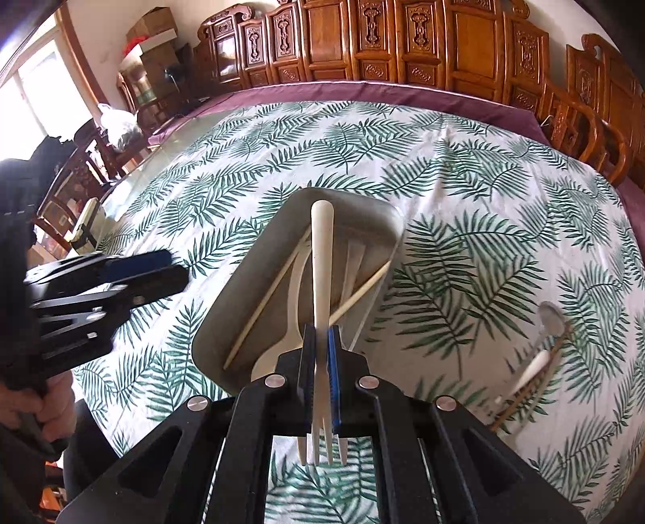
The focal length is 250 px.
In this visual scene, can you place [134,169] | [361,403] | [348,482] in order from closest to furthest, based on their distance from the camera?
[361,403] < [348,482] < [134,169]

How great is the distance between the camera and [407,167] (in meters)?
0.326

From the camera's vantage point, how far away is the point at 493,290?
210mm

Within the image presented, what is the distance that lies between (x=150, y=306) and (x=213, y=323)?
0.534ft

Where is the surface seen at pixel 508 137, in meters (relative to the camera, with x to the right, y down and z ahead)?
(0.383, -0.276, 0.343)

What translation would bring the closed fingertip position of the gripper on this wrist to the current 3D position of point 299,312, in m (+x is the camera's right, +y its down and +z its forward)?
(-0.021, 0.002, 0.103)

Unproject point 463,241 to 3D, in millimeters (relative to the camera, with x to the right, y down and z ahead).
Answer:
(159, -34, 245)

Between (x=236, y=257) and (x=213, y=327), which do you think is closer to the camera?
(x=213, y=327)

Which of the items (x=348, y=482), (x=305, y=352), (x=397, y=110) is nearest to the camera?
(x=305, y=352)

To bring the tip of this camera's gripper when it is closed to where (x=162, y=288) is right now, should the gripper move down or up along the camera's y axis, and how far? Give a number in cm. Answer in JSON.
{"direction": "up", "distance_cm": 2.7}

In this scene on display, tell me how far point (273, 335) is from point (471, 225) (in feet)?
0.837

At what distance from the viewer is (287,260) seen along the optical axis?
0.885 feet

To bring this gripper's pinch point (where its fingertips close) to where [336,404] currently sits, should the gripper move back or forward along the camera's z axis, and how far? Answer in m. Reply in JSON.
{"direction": "back", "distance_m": 0.056}

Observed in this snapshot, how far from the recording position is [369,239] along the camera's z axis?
260 millimetres

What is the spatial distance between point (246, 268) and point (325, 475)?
198mm

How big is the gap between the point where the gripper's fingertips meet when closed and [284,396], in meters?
0.056

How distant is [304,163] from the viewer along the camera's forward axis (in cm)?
37.2

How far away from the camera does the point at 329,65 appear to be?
91.7 centimetres

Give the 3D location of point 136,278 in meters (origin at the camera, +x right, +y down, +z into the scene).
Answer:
(-0.104, 0.003, 0.112)

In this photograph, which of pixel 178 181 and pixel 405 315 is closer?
pixel 405 315

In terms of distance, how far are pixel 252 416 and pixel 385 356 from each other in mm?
163

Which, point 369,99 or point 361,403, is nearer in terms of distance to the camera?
point 361,403

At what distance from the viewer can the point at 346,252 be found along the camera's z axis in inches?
10.20

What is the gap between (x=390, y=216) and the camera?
226 mm

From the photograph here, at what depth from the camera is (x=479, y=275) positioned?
22.2 cm

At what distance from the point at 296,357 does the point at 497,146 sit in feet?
1.619

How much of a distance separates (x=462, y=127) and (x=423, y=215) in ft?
0.968
